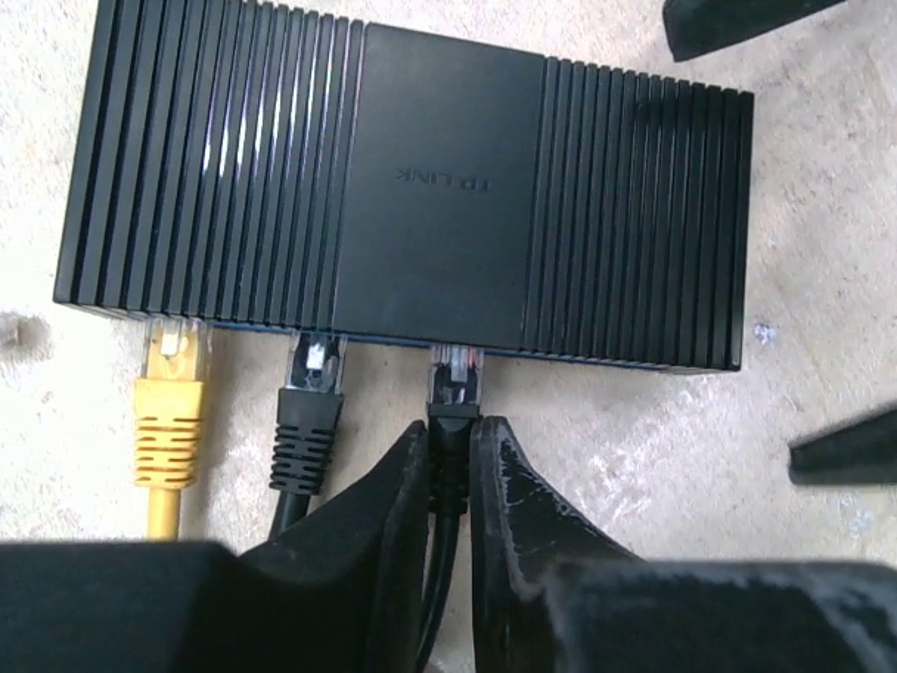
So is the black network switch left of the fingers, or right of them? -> Left
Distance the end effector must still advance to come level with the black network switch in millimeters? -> 28 mm
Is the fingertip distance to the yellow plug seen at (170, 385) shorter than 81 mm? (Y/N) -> Y
